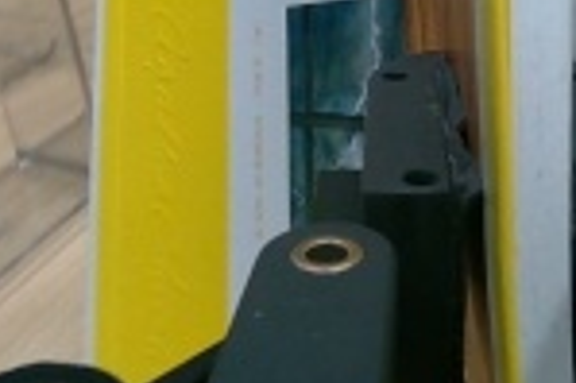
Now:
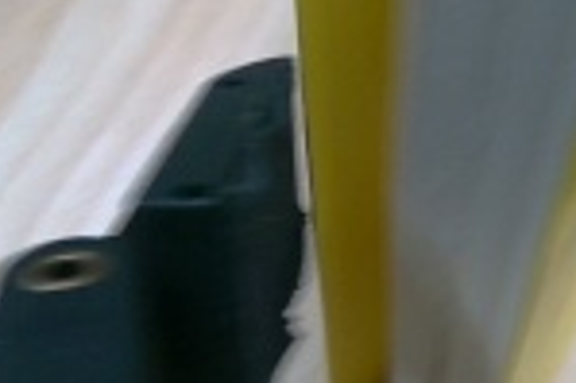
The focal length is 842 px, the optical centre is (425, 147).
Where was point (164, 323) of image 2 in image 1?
on the gripper
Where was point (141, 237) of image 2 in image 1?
on the gripper
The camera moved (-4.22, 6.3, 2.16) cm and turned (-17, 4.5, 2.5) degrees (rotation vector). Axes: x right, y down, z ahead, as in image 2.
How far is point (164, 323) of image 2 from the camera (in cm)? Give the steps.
In image 1: it moves with the camera, so can't triangulate
Depth: about 7.8 cm
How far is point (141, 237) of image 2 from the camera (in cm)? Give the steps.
In image 1: it moves with the camera, so can't triangulate
Depth: about 7.5 cm
